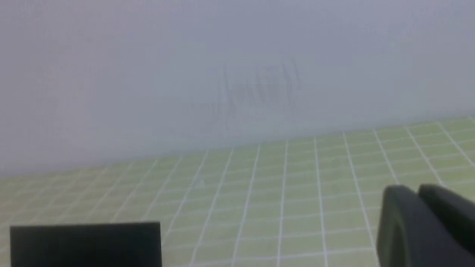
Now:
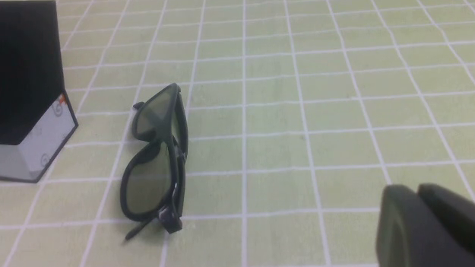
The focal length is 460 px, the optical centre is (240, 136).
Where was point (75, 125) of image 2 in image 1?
out of view
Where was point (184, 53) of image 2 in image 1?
[267, 250]
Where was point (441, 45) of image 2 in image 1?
out of view
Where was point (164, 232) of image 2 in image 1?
out of view
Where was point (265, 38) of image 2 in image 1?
[344, 232]
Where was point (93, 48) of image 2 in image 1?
[185, 247]
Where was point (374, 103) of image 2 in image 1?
out of view
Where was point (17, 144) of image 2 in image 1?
out of view
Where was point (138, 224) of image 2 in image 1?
out of view
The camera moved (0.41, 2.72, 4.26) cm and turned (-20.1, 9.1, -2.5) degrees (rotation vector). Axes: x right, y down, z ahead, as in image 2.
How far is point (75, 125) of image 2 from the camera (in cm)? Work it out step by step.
Same point in image 1: out of view, so can't triangulate
Estimated depth: about 38.6 cm
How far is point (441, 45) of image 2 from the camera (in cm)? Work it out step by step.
Same point in image 1: out of view, so can't triangulate
Estimated depth: about 44.4 cm
